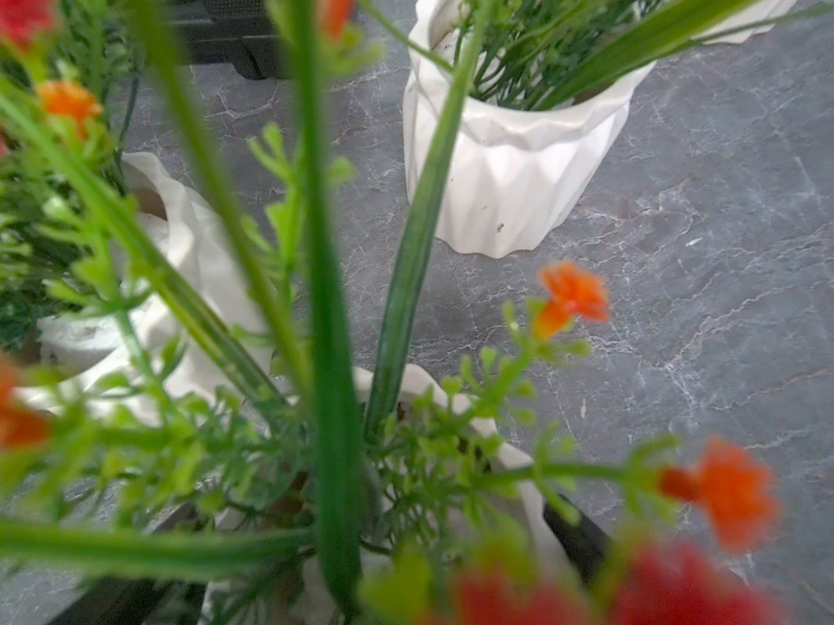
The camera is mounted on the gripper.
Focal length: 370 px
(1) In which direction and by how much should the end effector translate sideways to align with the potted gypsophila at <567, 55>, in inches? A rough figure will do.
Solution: right by 2 inches
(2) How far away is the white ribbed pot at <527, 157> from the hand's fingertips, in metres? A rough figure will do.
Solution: approximately 0.12 metres
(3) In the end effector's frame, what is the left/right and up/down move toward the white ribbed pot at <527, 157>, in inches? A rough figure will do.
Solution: right by 2 inches, then up by 3 inches
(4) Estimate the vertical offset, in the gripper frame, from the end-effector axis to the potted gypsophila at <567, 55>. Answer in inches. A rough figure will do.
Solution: up by 4 inches
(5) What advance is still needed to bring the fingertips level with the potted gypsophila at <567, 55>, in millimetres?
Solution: approximately 71 millimetres
